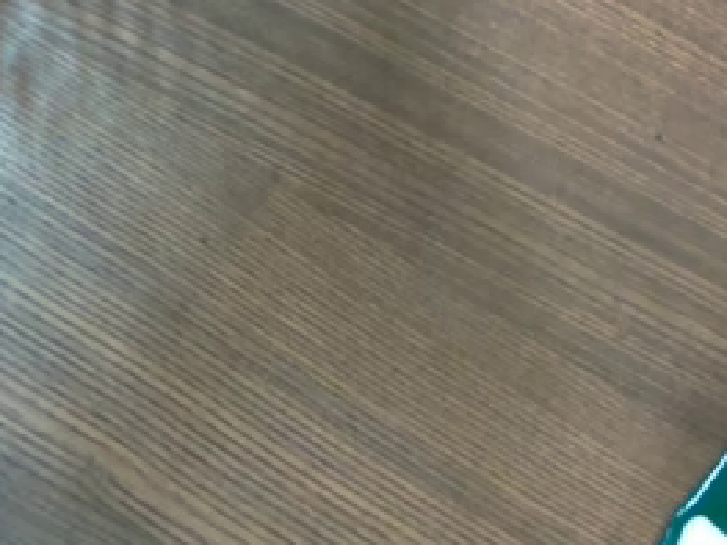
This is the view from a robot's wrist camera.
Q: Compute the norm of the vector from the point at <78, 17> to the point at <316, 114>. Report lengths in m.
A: 0.075 m
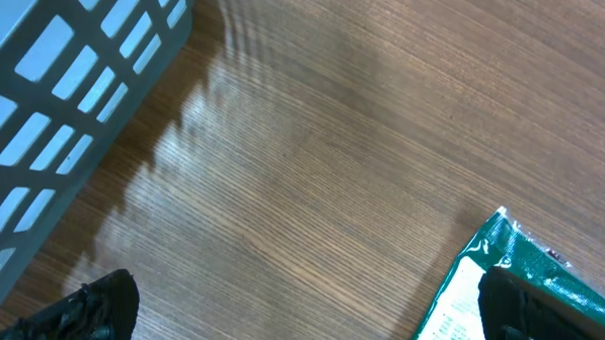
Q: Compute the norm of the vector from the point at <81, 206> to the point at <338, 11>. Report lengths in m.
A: 0.252 m
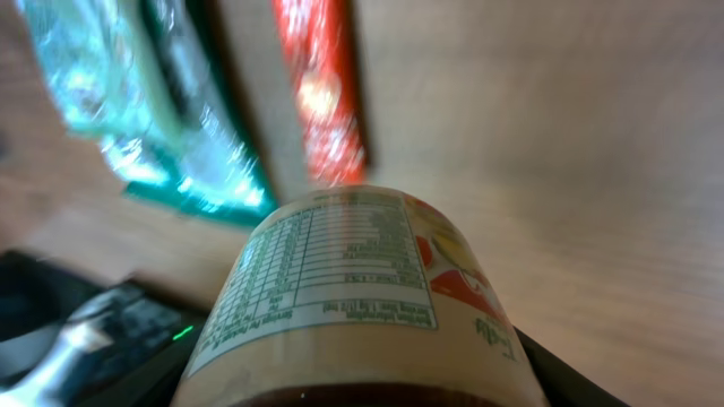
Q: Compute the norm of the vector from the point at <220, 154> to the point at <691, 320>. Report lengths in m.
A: 0.240 m
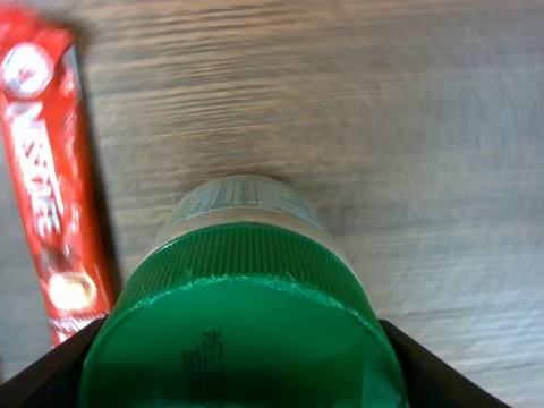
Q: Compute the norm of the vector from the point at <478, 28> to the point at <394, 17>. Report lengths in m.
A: 0.031 m
